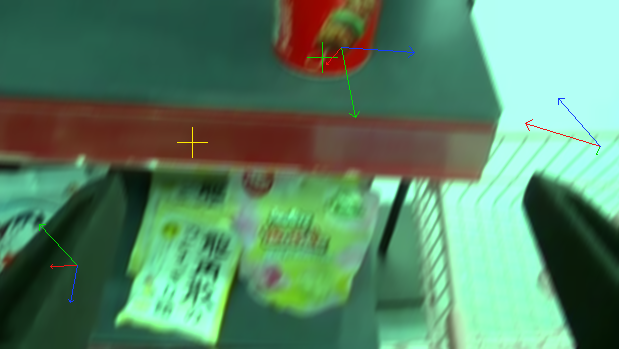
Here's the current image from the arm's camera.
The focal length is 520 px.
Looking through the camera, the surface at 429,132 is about 330 mm away.
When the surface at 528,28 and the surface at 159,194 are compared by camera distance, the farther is the surface at 528,28.
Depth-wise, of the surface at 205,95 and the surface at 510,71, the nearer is the surface at 205,95.
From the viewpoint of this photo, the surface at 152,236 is 703 mm away.
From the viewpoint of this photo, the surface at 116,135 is 318 mm away.
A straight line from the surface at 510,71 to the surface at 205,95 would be 1850 mm long.
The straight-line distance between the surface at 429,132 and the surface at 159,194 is 523 mm.
